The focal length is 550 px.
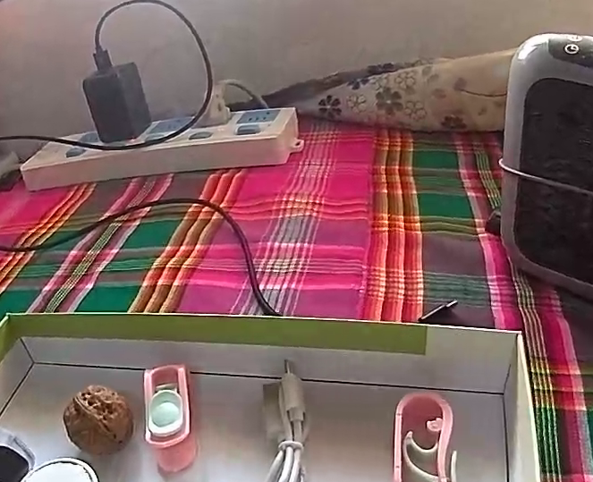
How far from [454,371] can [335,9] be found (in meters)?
0.394

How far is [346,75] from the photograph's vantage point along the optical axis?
1.678 ft

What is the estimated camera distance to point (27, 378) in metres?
0.256

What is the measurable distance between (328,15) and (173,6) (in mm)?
153

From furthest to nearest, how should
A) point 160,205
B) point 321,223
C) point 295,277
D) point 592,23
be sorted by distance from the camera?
point 592,23 → point 160,205 → point 321,223 → point 295,277

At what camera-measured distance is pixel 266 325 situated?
0.221 metres

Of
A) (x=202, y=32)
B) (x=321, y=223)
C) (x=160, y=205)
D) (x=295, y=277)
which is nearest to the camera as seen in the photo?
(x=295, y=277)

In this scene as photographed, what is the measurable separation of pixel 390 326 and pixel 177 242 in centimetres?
18.5

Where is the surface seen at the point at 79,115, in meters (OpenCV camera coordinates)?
(-0.243, -0.156, 0.596)

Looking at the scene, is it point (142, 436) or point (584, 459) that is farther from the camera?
point (142, 436)

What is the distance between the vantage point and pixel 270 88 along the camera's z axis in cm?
54.3

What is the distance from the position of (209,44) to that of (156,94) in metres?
0.082

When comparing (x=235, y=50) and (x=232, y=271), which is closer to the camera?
(x=232, y=271)

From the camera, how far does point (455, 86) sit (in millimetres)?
440

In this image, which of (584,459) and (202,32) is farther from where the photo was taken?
(202,32)

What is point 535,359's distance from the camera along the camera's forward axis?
23.4 cm

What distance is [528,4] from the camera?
44.8 centimetres

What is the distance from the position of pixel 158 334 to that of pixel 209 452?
59 mm

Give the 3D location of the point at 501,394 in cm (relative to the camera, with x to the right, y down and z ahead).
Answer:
(8.7, 6.0, 21.4)

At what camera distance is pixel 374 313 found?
10.65 inches

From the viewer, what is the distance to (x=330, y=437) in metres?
0.206

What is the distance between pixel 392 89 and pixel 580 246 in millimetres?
263

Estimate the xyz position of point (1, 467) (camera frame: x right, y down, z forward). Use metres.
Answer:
(-0.118, 0.084, 0.182)
